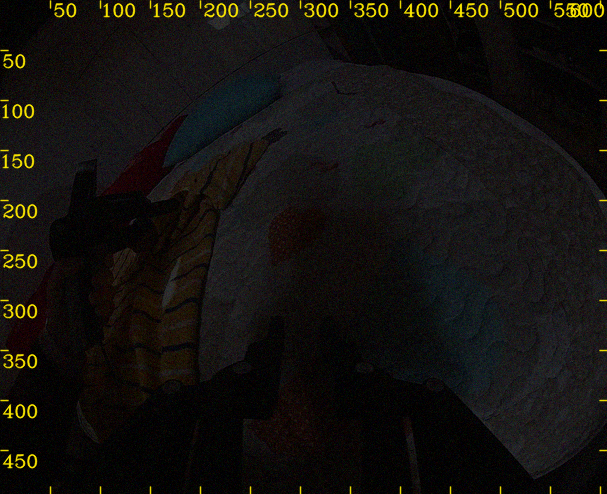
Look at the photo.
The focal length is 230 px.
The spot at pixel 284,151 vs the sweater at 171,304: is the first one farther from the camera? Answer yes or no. yes
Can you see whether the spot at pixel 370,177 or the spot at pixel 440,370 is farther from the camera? the spot at pixel 370,177
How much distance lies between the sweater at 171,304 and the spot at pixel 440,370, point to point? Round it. ~9 in
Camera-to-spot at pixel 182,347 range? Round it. ~7 in
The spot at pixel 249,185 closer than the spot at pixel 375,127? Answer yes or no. no
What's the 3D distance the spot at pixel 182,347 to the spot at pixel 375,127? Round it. ~11 in
